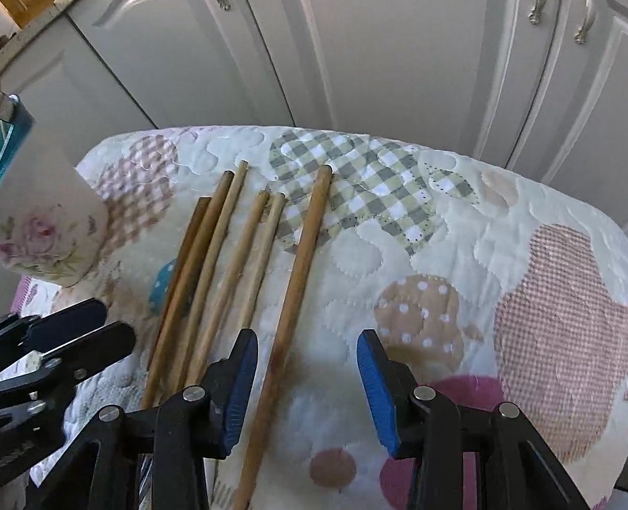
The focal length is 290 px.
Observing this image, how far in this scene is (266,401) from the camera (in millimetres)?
126

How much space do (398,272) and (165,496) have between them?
132 millimetres

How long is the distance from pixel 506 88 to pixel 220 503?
22.06 inches

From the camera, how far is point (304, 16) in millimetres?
332

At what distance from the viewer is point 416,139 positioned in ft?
1.68

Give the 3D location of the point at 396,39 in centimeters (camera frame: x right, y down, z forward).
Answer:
(12.3, -31.4, 32.7)

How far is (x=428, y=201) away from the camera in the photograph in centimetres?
15.1

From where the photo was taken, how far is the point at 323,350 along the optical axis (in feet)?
0.44

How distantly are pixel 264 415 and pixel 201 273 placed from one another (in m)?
0.09

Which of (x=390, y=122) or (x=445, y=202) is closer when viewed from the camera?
(x=445, y=202)

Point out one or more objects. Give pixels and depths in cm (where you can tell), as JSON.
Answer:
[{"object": "wooden chopsticks", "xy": [235, 266], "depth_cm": 15.9}, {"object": "longest stick", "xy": [294, 307], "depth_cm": 14.2}, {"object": "floral cup", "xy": [45, 236]}, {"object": "quilted bench", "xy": [464, 260], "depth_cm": 13.5}]

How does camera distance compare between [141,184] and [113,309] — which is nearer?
[113,309]

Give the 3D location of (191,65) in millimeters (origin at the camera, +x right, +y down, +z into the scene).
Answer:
(-249, -397, 473)

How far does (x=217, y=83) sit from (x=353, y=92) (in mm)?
289

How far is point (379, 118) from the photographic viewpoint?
1.627ft

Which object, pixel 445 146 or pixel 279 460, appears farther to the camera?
pixel 445 146

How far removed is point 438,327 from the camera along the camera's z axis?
0.13 m

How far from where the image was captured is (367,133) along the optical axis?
546 mm
